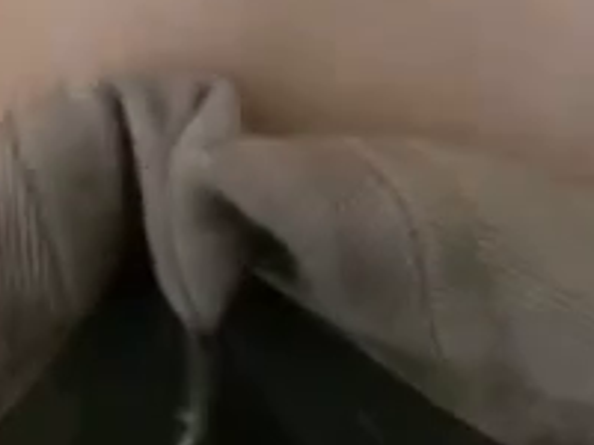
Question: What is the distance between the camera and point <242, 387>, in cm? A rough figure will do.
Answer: 8

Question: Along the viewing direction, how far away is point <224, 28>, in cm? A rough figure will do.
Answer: 9

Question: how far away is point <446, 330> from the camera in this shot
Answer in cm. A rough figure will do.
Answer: 10

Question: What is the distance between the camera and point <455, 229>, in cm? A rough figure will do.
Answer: 10

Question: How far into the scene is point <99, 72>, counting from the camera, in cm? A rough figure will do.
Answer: 9

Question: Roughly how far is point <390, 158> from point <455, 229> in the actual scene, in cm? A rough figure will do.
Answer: 1

